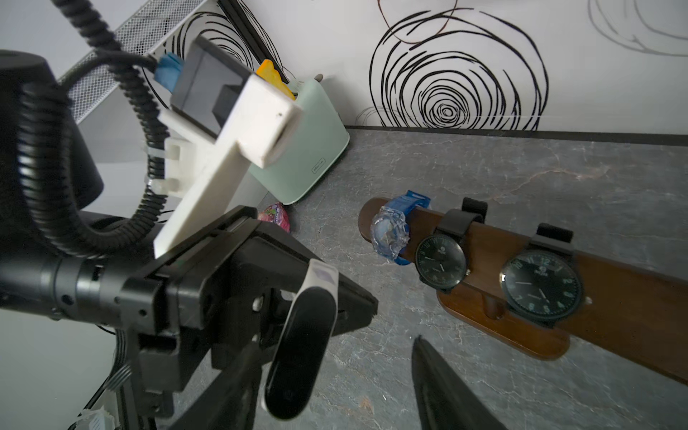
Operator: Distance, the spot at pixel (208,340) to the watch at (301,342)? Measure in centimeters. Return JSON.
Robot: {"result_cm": 5}
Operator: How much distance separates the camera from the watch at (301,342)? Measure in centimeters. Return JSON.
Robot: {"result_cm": 9}
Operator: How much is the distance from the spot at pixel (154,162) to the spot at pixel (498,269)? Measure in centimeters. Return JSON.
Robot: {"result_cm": 22}
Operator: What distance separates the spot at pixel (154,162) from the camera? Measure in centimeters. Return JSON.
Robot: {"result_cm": 12}
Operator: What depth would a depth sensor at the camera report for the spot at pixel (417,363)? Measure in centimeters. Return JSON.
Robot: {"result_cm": 9}
